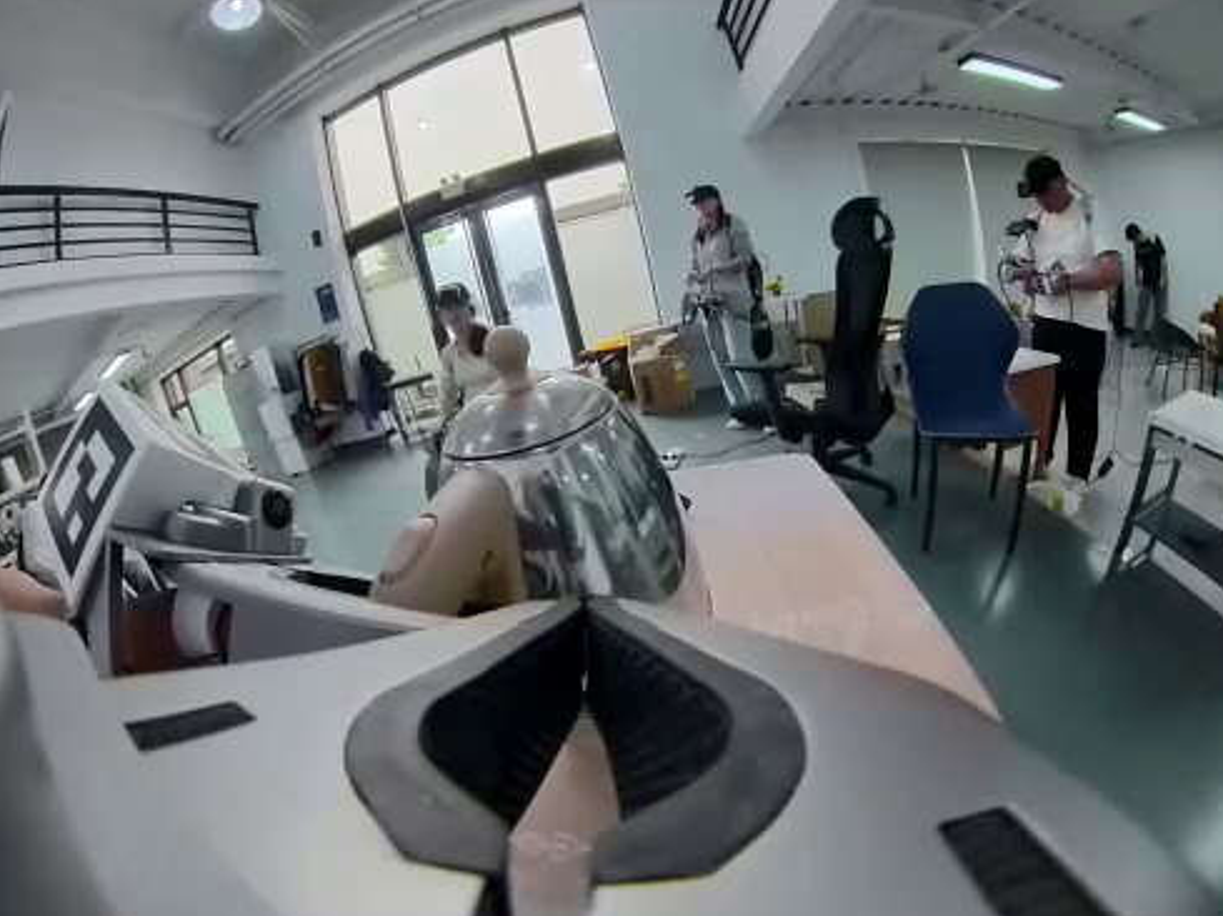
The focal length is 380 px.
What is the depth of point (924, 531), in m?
1.059
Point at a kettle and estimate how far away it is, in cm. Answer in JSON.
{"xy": [603, 529], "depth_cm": 15.3}
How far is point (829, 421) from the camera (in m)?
1.235
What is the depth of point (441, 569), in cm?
11.9
